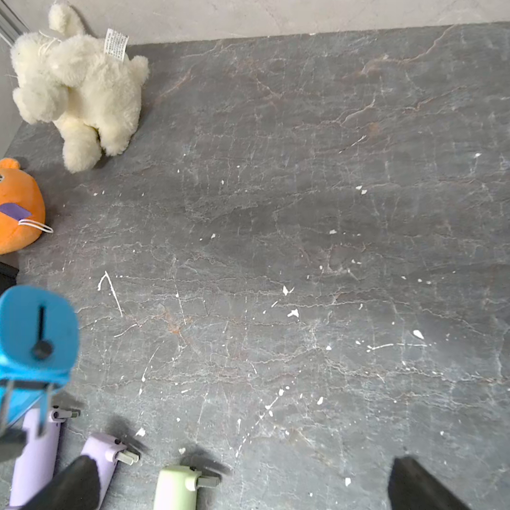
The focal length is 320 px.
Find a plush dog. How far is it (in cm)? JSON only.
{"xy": [79, 90], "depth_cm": 41.6}
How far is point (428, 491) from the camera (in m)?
0.076
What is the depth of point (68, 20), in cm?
52.1
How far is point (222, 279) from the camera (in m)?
0.355
